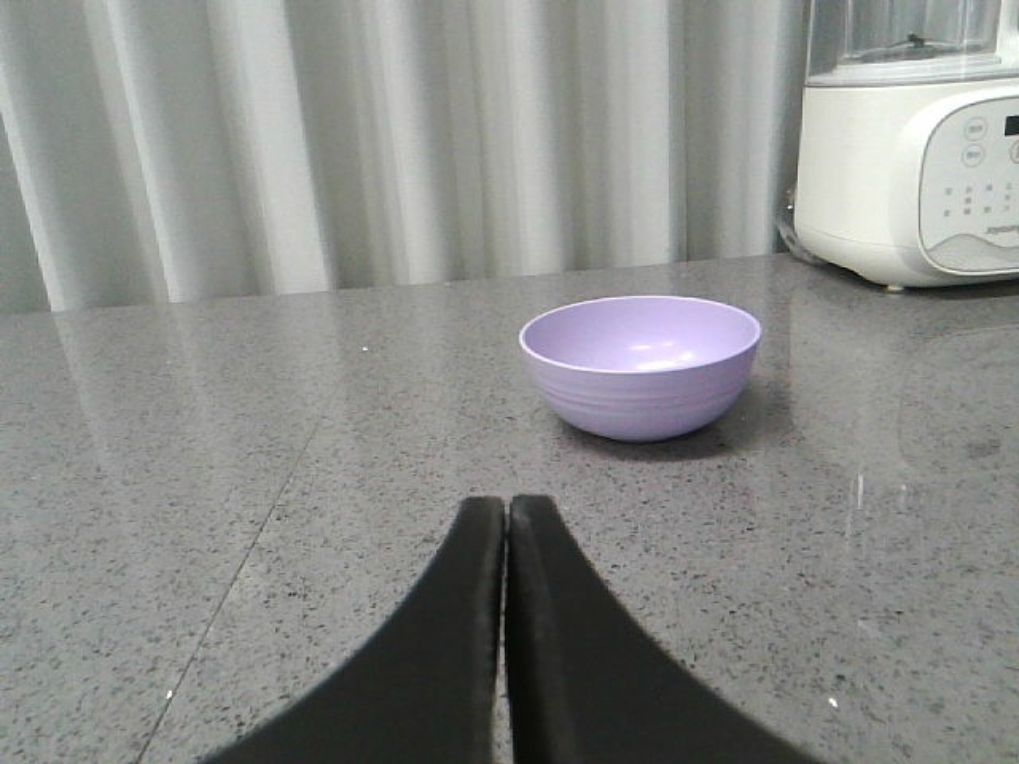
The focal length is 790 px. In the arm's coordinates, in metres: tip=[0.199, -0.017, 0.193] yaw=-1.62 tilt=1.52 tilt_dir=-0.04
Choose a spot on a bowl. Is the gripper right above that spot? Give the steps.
Bowl: pixel (602, 381)
Where the gripper would land: below the picture
Gap right in the picture ≈ 0.042 m
Gap up in the picture ≈ 0.260 m
Picture right, in the arm's axes = (cos(yaw), sin(yaw)) = (cos(-1.62), sin(-1.62)) = (-0.049, -0.999)
Picture up, in the arm's axes = (-sin(yaw), cos(yaw)) = (0.999, -0.049)
Move = gap right × picture right + gap up × picture up = 0.042 × (-0.049, -0.999) + 0.260 × (0.999, -0.049) = (0.258, -0.055) m
Goal = tip + move = (0.199, -0.017) + (0.258, -0.055) = (0.457, -0.072) m
Distance to move = √(0.258² + (-0.055)²) = 0.264 m
Lined up (within 0.02 m)? 0.264 ≥ 0.02, so no
